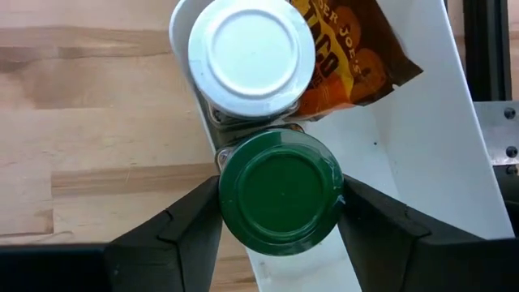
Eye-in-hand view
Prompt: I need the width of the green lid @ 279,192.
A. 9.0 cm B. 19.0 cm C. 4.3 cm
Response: C.

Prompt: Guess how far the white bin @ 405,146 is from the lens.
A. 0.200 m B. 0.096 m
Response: A.

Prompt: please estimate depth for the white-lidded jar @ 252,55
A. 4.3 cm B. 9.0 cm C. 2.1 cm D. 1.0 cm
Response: B.

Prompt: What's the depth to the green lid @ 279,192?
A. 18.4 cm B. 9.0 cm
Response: B.

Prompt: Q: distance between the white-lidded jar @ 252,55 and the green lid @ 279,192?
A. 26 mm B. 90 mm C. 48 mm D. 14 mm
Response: C.

